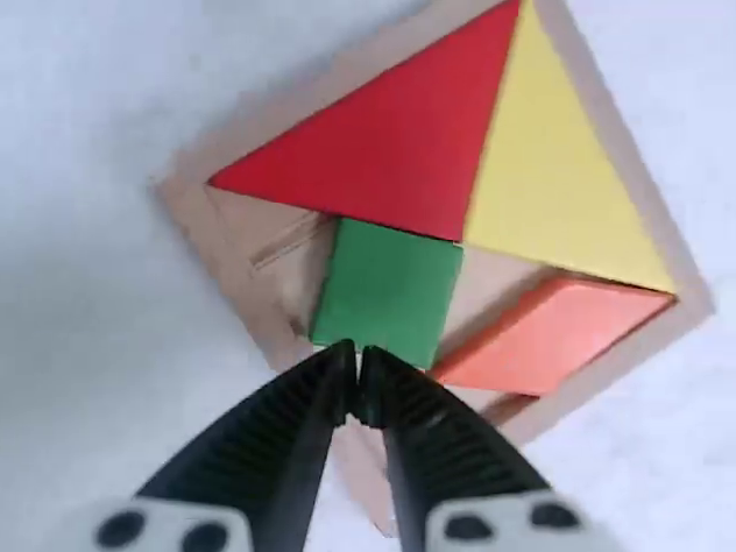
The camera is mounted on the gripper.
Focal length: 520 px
(1) From this vantage point, how far off is the green square at pixel (386, 288)? Give it in millimeters.
Solution: 144 mm
(2) What's the distance from my viewpoint to the orange parallelogram at pixel (543, 335)? Give it in millimeters.
Solution: 151 mm
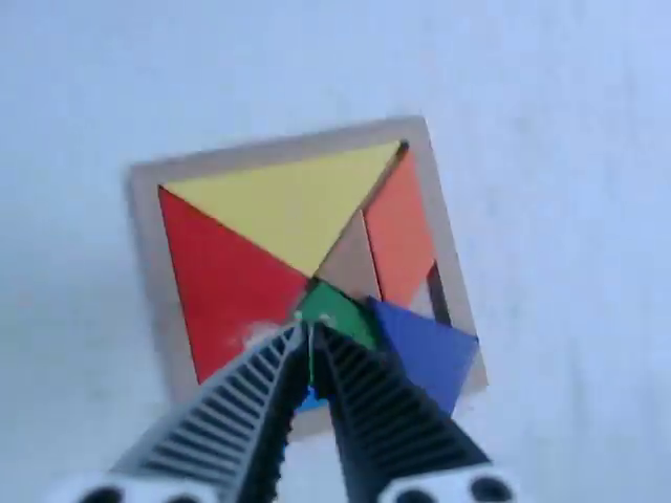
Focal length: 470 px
(3) From this vantage point, how far off is the wooden tray at pixel (275, 148)? Give it in millimeters.
Solution: 193 mm
(4) What's the distance from my viewpoint to the surface at (152, 258)? Give it in millimeters.
Solution: 183 mm
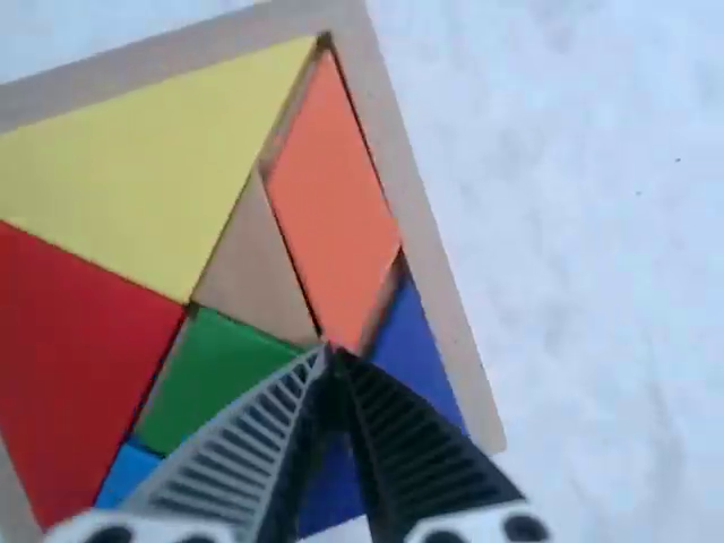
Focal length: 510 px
(5) From this vantage point, how far off is the orange parallelogram at pixel (329, 204)? Give it in millimeters.
Solution: 120 mm
(6) What's the distance from my viewpoint to the dark blue triangle at pixel (413, 356)? Give it in millimeters.
Solution: 127 mm
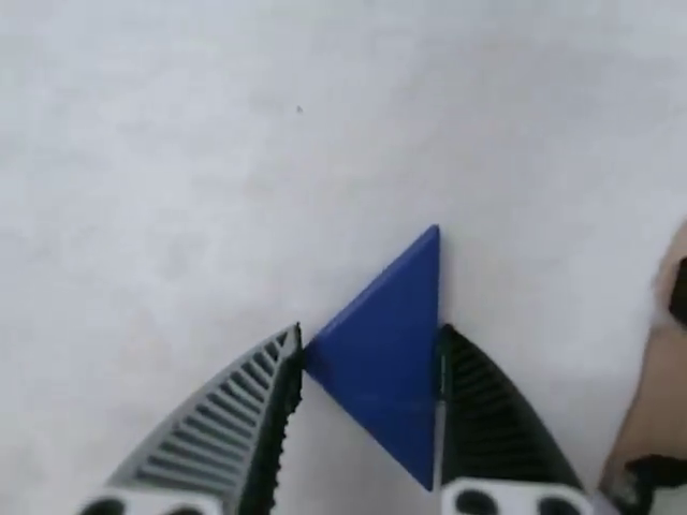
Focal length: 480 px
(7) From this vantage point, how far off is the blue triangle at pixel (386, 370)? Give it in millimeters.
Solution: 116 mm
(8) What's the distance from my viewpoint to the surface at (103, 41)? Give it in millimeters.
Solution: 118 mm
